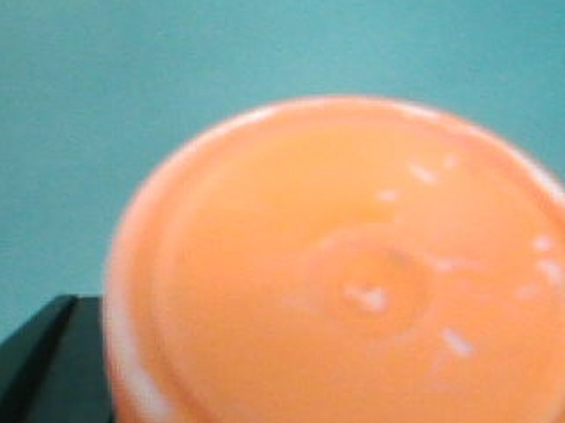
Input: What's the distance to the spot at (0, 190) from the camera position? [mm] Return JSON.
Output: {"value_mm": 1562}
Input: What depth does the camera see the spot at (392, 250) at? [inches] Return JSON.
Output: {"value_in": 3.7}
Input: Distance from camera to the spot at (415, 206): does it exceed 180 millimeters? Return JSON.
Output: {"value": false}
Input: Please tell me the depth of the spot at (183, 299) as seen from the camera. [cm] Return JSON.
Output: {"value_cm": 9.1}
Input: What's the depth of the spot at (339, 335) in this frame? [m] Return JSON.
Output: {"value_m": 0.087}
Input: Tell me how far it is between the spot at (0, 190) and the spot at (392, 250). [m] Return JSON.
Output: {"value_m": 1.553}
